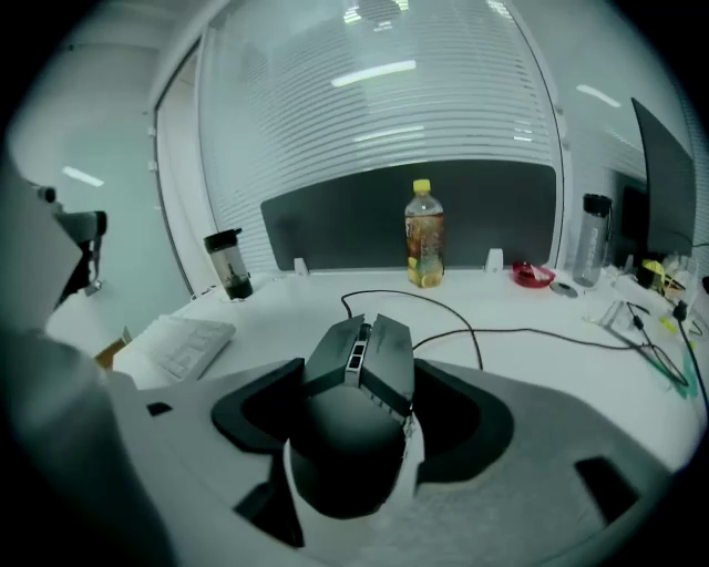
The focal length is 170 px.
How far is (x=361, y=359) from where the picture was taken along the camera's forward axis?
9.6 cm

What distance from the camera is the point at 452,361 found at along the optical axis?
17.0 cm

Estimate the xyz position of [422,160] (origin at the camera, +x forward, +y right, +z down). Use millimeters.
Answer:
(330, 156, -282)

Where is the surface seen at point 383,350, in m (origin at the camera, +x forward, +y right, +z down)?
(0.101, 0.017, 0.046)

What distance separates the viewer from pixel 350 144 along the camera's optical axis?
360 millimetres

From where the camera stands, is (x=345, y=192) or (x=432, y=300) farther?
(x=345, y=192)

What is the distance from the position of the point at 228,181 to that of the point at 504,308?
0.911 meters

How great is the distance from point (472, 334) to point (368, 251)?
307 millimetres

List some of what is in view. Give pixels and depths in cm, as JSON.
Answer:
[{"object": "white desk", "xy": [277, 315], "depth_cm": 32.5}, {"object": "dark wired computer mouse", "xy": [358, 381], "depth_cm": 8.9}]

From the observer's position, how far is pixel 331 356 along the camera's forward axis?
0.098 metres

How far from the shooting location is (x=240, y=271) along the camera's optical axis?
0.419 m

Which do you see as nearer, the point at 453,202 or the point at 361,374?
the point at 361,374

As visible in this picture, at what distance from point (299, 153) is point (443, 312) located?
1.775 feet

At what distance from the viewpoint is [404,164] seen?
1.030 ft

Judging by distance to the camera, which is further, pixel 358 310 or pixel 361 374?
pixel 358 310

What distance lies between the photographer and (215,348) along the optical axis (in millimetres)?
213

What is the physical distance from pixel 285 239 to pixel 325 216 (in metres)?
0.161

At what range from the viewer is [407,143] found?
0.322m
